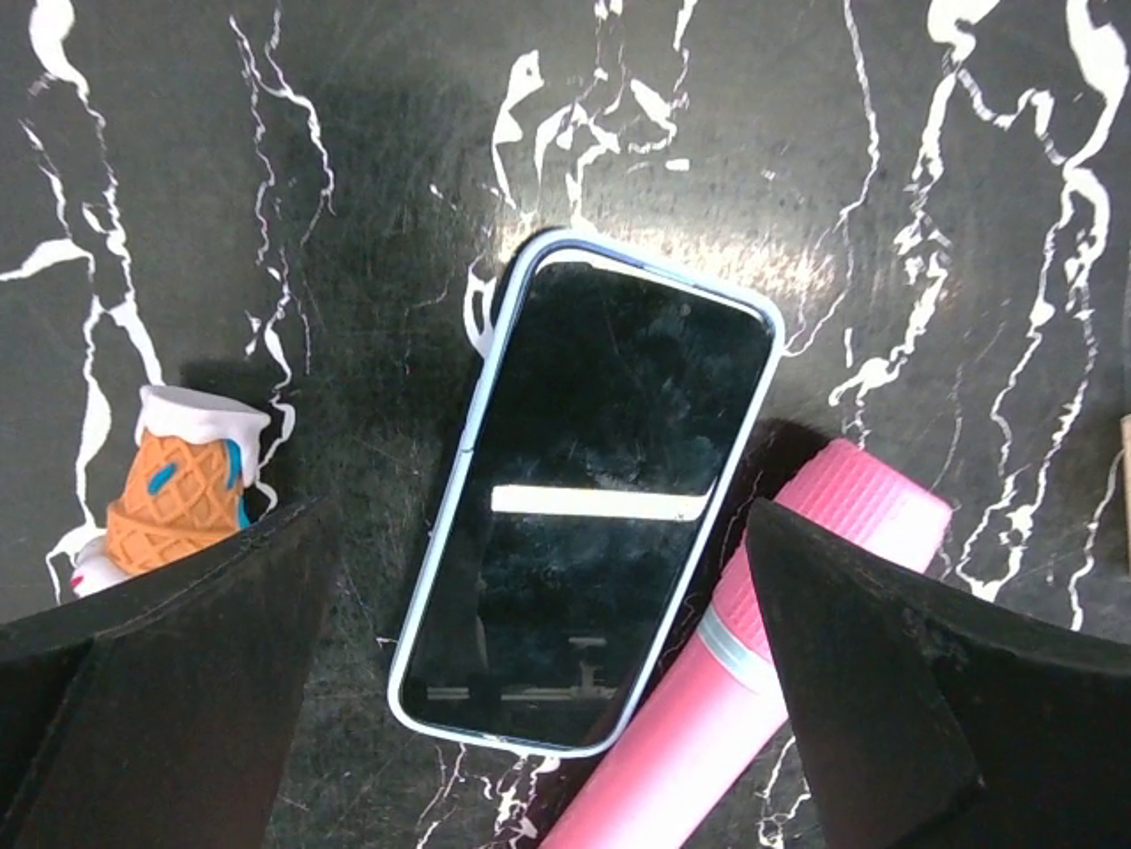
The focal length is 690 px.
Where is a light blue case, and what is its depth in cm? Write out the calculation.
Pixel: (592, 504)
Edge pixels: (512, 751), (661, 260)
Apparent size = sqrt((661 - 512)**2 + (751 - 260)**2) = 513 px
Real size ~ 15.2 cm
Depth = focal length * real size / apparent size = 690 * 15.2 / 513 = 20.4 cm
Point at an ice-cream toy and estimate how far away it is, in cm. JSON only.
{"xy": [177, 487], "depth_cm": 15.8}
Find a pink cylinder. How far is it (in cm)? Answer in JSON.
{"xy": [743, 708], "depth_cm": 19.0}
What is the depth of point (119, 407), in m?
0.18
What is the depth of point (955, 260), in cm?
20.0
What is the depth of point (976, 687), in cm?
7.1
